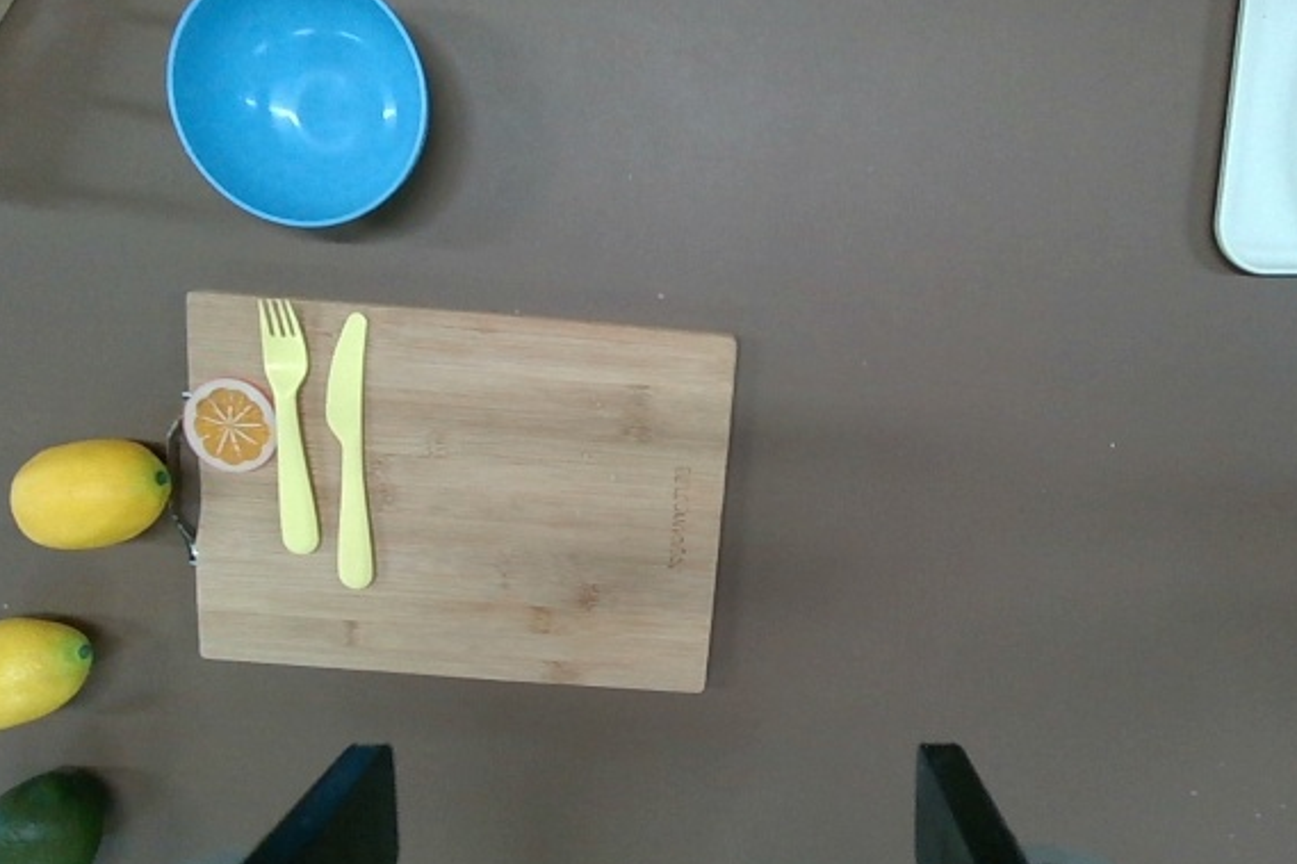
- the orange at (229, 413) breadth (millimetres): 56
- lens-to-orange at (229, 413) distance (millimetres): 534
